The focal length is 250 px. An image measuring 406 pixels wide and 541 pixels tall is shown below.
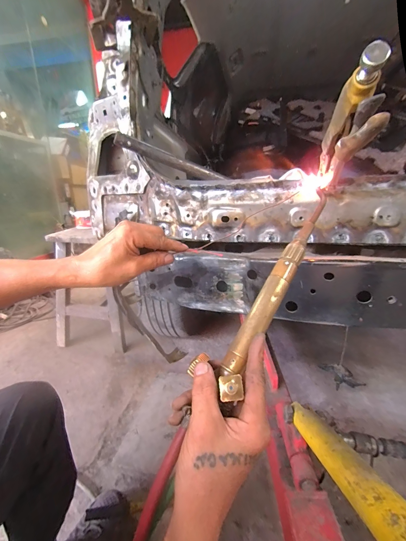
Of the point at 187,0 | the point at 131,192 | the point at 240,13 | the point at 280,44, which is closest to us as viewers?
the point at 131,192

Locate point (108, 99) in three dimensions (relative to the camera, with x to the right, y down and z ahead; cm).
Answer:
(-23.5, -42.5, 62.0)

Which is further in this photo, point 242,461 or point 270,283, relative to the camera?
point 270,283

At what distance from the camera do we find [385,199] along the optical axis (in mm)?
376

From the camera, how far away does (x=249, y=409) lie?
222mm

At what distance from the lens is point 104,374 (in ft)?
3.80

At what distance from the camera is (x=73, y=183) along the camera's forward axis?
238.8 centimetres

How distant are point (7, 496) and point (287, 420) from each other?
1.726 ft

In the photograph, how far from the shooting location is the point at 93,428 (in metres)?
0.90

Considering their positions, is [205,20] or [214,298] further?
[205,20]

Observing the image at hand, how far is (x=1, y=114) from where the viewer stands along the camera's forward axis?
81.82 inches

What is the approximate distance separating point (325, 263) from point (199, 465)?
317mm

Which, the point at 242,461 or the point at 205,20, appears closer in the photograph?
the point at 242,461

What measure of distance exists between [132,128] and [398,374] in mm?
1407

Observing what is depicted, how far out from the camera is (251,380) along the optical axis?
236mm

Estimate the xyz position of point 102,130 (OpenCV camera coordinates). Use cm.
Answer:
(-26.8, -37.1, 66.4)

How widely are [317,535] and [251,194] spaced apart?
25.39 inches

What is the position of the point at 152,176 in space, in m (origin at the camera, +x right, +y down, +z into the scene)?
(-0.105, -0.193, 0.514)

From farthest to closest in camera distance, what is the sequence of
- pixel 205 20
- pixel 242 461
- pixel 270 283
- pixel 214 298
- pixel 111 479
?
pixel 205 20
pixel 111 479
pixel 214 298
pixel 270 283
pixel 242 461

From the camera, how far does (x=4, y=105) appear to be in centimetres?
205.5

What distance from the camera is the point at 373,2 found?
1384mm

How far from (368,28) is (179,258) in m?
2.09

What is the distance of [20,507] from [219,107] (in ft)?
8.04
